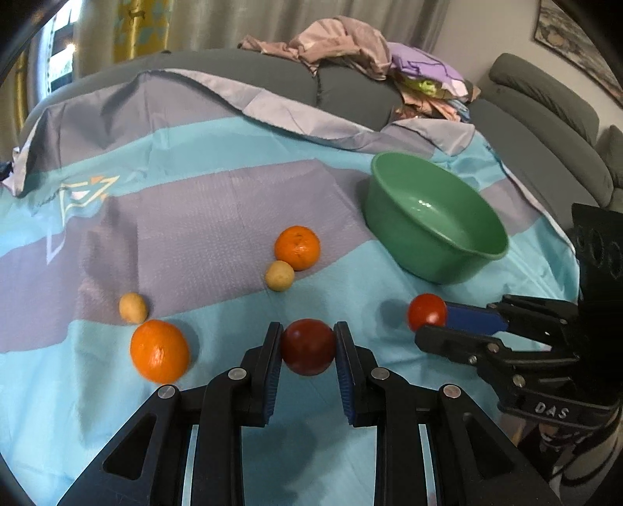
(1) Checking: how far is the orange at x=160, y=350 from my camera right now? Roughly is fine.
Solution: 12 centimeters
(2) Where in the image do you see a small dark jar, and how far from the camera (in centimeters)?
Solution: not in view
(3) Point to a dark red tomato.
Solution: x=307, y=345
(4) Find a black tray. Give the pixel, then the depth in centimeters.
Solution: black tray not found
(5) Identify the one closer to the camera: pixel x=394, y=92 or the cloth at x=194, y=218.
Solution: the cloth at x=194, y=218
